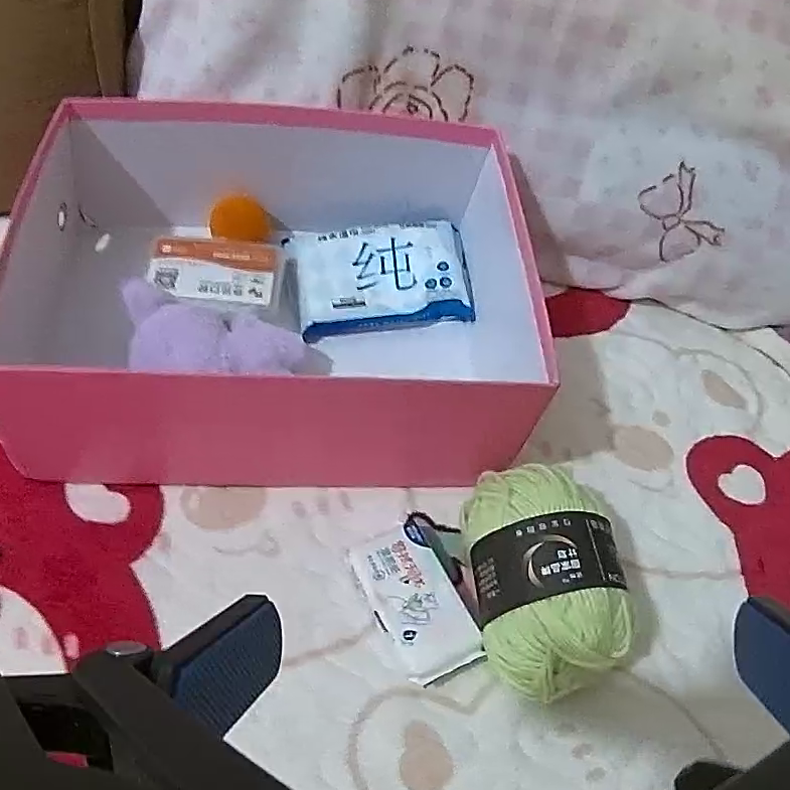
> From this camera angle, which side of the purple plush at 215,340 should you avoid searching to find the small white packet at 417,603: left or right?
Left
> If the column index for the orange ball at 235,212 were accidentally copied from the green yarn ball at 551,583, would it be too small or too large, with columns numbered left to right?
Too large
> Starting from the middle of the photo, should the arm slide left or right to touch the purple plush at 215,340?
Left
> If this photo were printed across a two-page spread, which page would the orange-and-white card packet at 215,277 be on, right or left?
Left
> Would the green yarn ball at 551,583 be on the right or left hand side of a person facing the camera head-on?
Left
